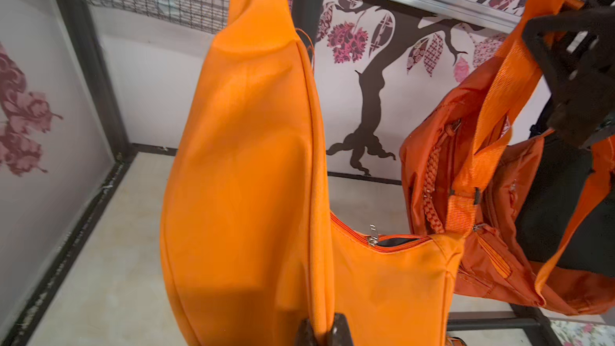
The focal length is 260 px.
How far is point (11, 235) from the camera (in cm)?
38.7
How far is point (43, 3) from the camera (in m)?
0.390
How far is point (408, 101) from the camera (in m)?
0.650
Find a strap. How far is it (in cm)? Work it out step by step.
Pixel: (519, 73)
Edges: (490, 87), (527, 100)
Size in pixels = √((527 - 490)² + (100 - 87)²) = 39 px
Physical size ≈ 3.8 cm
Distance from the camera = focal length · physical size / size in pixels = 260 · 3.8 / 39 = 25.3 cm
